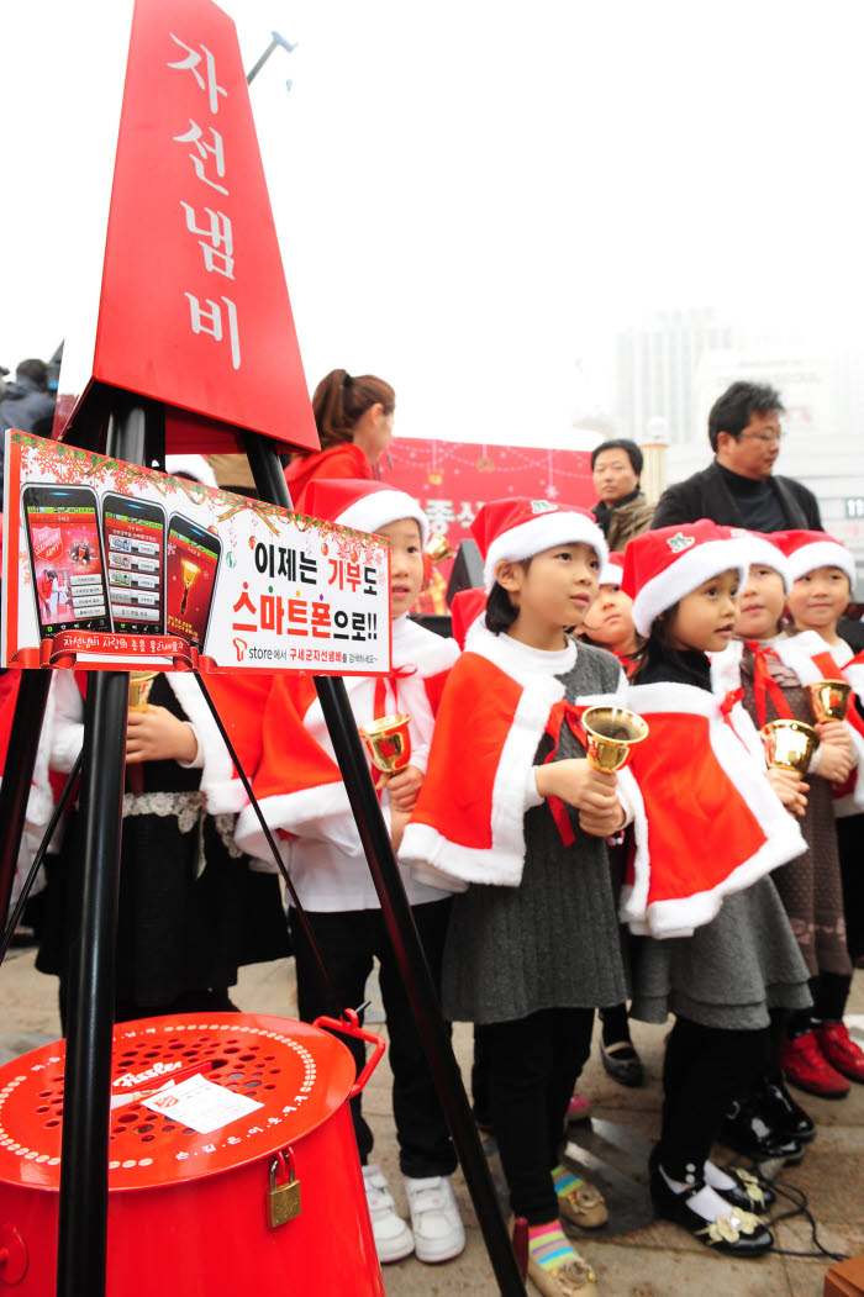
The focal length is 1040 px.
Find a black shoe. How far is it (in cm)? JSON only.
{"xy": [707, 1230], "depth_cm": 153.7}
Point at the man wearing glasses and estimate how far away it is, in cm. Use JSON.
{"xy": [742, 472], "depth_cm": 243.5}
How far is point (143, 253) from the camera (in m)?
1.005
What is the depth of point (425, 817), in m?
1.455
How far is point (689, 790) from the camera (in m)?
1.548
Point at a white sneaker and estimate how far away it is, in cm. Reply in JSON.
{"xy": [385, 1218], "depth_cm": 153.6}
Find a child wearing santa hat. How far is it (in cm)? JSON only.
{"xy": [348, 874], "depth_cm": 155.3}
